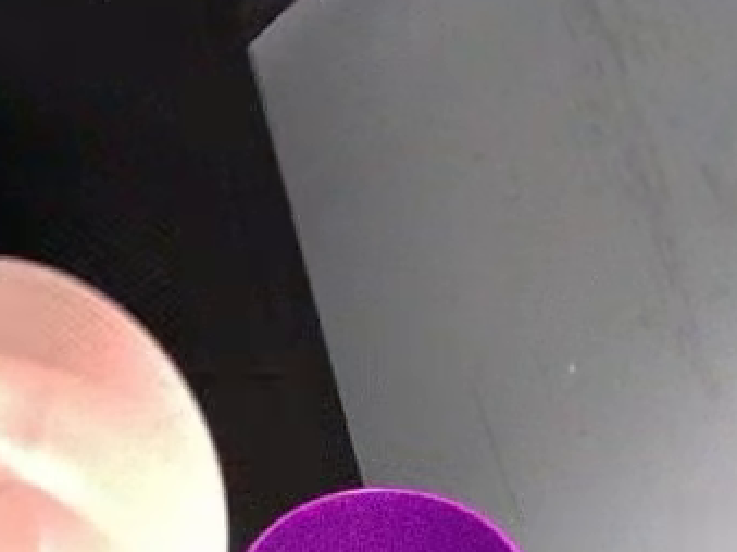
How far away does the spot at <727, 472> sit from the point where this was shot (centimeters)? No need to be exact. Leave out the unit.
66
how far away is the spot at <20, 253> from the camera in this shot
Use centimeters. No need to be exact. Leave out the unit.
35
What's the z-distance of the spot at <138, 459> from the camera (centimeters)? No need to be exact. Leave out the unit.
28
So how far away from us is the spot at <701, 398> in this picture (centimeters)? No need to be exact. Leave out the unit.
67
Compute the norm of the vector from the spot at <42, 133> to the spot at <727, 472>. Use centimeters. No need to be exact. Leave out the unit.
54
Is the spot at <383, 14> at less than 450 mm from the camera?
Nope.
